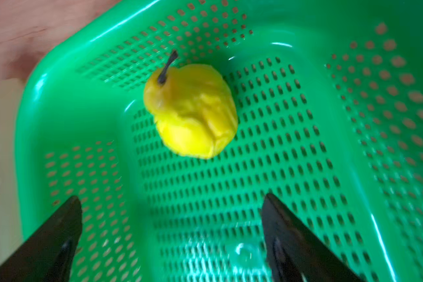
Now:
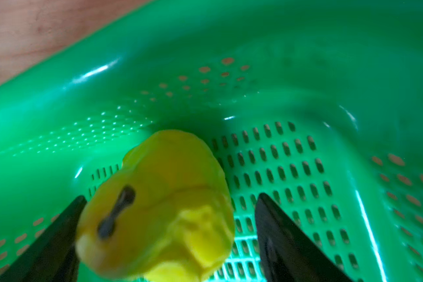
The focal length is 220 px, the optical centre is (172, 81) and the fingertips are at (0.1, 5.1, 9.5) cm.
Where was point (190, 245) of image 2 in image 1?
[207, 117]
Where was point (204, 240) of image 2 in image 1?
[216, 117]
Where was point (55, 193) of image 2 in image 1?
[108, 124]
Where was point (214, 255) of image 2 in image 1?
[223, 129]
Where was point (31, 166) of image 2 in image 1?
[97, 98]
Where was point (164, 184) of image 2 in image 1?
[191, 76]
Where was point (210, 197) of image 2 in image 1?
[219, 93]
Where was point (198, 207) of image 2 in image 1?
[212, 95]
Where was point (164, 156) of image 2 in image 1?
[192, 69]
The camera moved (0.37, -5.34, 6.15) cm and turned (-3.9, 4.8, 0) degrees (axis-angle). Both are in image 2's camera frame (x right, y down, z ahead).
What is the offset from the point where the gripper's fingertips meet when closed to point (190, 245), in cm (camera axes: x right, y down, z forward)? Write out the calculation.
In image 1: (207, 117)
Lens distortion: small
With the camera's turn undone = (207, 117) rotated by (3.9, -4.8, 0) degrees = (188, 101)
Shift in y = 101 − 245 = -144 px
Pixels from centre = 101 − 81 = 20 px
Depth = (focal length × move down − pixels from centre × move ahead) ÷ shift = (220 × (-5.34) − 20 × 6.15) ÷ (-144) = (-1174.8 − 123) ÷ (-144) = -1297.8 ÷ (-144) = 9.0 cm
Right of the camera ≈ 0.7 cm
Down from the camera ≈ 6.2 cm
Offset = (right, down, depth) − fingertips = (0.7, 6.2, 9.0) − (0.1, 5.1, 9.5) = (0.6, 1.1, -0.5) cm
Would closing now pinch that exact spot? yes
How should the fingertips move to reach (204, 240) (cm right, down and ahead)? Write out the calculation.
In image 1: (216, 117)
Lens distortion: small
With the camera's turn undone = (216, 117) rotated by (3.9, -4.8, 0) degrees = (197, 101)
Shift in y = 101 − 240 = -139 px
Pixels from centre = 101 − 81 = 20 px
Depth = (focal length × move down − pixels from centre × move ahead) ÷ shift = (220 × (-5.34) − 20 × 6.15) ÷ (-139) = (-1174.8 − 123) ÷ (-139) = -1297.8 ÷ (-139) = 9.3 cm
Right of the camera ≈ 1.4 cm
Down from the camera ≈ 6.3 cm
Offset = (right, down, depth) − fingertips = (1.4, 6.3, 9.3) − (0.1, 5.1, 9.5) = (1.3, 1.2, -0.2) cm
Would closing now pinch that exact spot? yes
